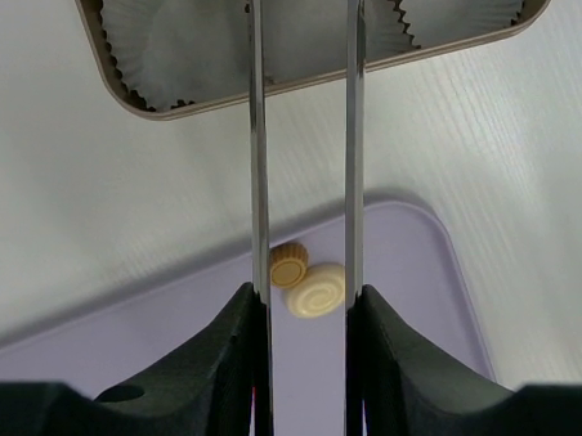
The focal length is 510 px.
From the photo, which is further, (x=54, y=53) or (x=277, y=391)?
(x=277, y=391)

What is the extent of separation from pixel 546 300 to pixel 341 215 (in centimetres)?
13.3

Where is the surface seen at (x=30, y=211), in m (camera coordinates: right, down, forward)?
(-0.136, -0.003, 0.271)

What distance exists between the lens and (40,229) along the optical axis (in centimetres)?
27.3

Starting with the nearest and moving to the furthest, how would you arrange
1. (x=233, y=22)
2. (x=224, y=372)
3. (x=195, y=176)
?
(x=224, y=372) → (x=233, y=22) → (x=195, y=176)

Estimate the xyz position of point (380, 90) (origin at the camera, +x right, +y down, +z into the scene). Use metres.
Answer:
(0.046, -0.065, 0.257)

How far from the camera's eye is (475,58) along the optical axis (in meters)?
0.253

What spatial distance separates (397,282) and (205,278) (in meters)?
0.106

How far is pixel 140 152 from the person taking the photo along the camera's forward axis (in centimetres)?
26.4

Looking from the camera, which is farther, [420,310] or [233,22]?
[420,310]

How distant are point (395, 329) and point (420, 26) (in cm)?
18.5

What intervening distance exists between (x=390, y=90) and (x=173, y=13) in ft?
0.365

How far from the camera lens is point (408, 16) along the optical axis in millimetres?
243

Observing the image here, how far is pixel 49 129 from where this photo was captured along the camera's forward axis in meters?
0.261

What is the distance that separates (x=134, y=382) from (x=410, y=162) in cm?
21.3

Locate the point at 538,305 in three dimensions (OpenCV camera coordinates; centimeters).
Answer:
(14.6, 5.1, 28.6)

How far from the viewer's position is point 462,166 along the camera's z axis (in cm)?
26.7

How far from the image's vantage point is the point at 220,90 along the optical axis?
0.826ft

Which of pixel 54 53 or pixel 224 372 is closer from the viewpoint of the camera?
pixel 224 372

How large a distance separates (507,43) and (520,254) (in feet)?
0.374

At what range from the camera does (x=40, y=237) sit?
0.901ft

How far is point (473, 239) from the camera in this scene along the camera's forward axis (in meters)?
0.276

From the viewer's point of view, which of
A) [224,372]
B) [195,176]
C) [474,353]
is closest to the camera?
[224,372]
